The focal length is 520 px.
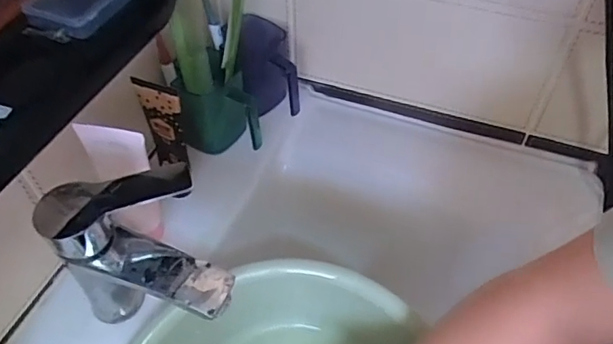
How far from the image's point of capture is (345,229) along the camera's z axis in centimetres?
63.0

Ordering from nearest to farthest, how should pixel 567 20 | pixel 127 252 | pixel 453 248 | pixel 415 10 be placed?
1. pixel 127 252
2. pixel 567 20
3. pixel 415 10
4. pixel 453 248

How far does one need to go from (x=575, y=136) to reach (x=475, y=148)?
0.364 feet

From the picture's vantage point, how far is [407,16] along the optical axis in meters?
0.570

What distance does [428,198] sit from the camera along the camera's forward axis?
636 mm

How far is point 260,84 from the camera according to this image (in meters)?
0.630

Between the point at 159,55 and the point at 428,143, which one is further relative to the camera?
the point at 428,143

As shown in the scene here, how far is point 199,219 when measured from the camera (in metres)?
0.585

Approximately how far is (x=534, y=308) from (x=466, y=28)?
327 mm

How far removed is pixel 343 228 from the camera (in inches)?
24.78

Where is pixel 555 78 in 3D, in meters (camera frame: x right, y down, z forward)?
(0.267, -0.101, 0.561)

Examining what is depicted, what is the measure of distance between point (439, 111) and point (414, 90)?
41mm

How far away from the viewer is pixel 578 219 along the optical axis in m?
0.605

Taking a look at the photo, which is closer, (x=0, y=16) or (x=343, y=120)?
(x=0, y=16)

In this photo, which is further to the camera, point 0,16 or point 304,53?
point 304,53

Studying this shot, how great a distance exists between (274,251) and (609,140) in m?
0.400

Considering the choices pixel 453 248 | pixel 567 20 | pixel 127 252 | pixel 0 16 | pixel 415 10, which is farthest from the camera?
pixel 453 248

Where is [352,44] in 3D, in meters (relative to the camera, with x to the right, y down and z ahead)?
(0.056, -0.153, 0.627)

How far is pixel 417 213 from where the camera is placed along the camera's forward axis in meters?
0.632

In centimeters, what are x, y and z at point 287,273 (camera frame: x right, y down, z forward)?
(-1.7, 9.2, 47.2)

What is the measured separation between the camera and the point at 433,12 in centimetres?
55.4

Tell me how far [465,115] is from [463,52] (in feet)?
0.290

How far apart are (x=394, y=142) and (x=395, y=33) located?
0.458 ft
